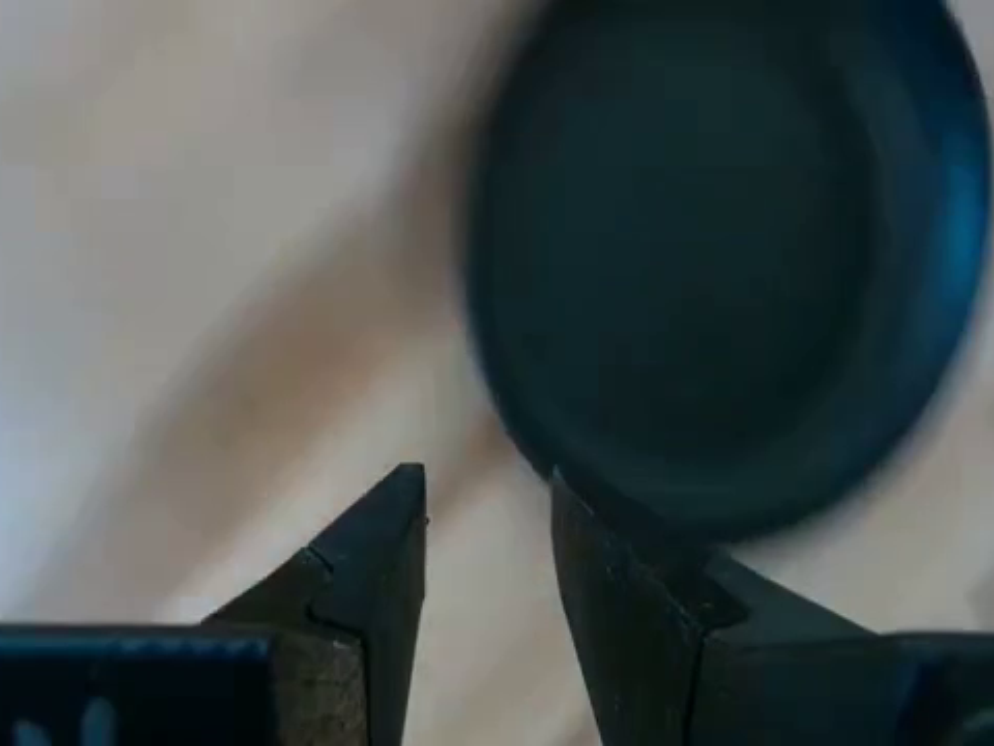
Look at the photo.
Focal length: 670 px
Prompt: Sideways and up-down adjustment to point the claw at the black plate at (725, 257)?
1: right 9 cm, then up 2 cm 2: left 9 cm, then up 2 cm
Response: 1

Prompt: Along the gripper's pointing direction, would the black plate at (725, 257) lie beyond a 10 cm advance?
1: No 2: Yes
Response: 2

